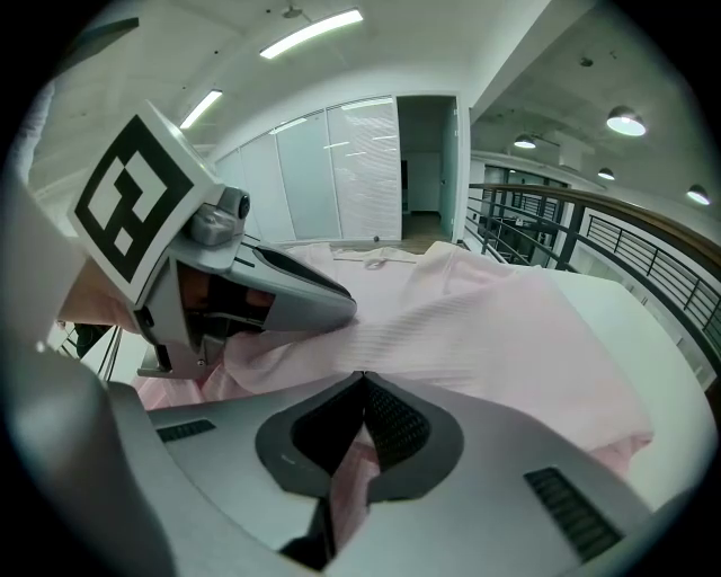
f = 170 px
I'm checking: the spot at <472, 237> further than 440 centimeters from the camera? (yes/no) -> No.
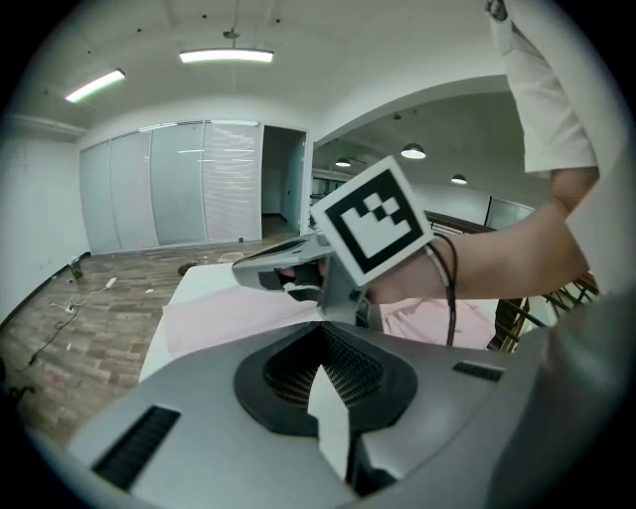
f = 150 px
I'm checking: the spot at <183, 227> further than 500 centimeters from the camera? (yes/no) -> No.
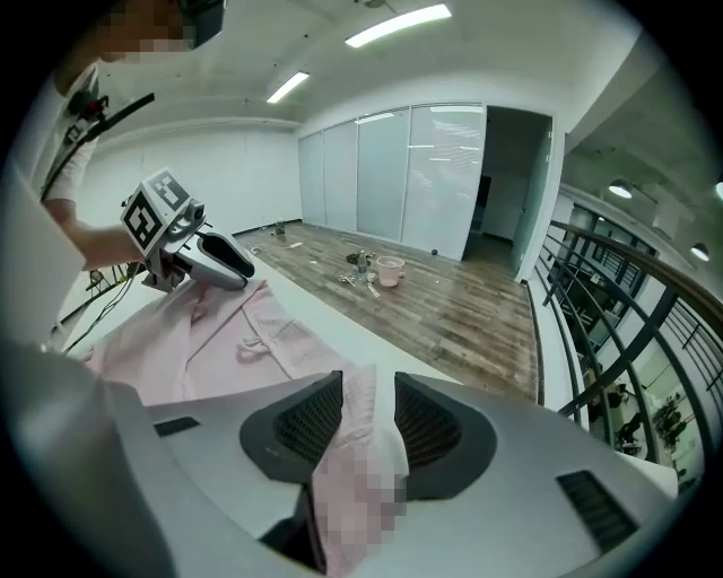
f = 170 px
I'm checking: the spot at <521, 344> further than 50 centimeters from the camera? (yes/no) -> Yes.
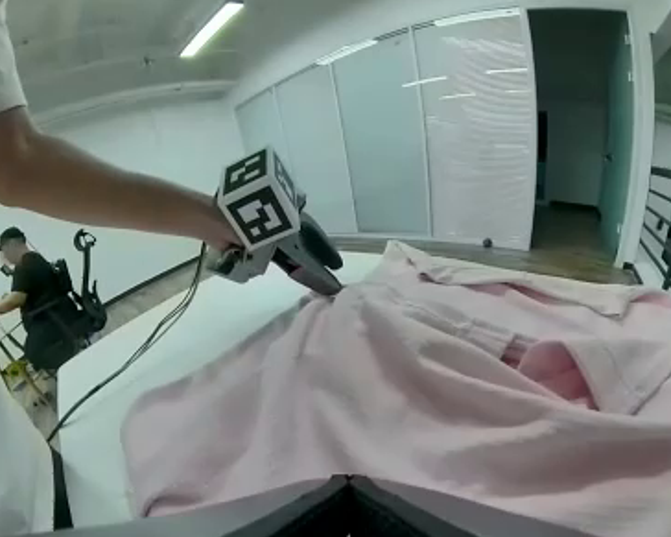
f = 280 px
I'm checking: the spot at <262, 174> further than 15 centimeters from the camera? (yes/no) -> Yes.
